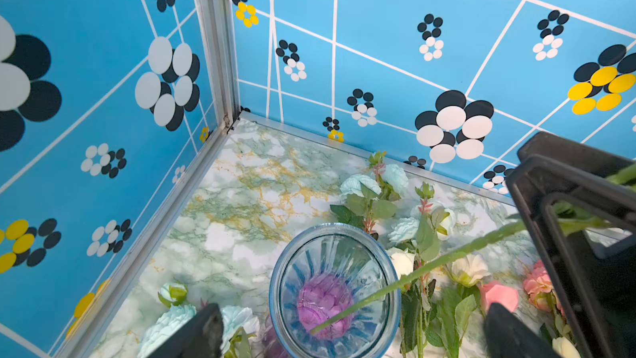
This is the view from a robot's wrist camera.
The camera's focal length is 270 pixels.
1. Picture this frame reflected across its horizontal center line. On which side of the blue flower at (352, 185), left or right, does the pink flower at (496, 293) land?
right
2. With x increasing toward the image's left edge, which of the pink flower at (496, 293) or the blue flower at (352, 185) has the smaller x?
the pink flower
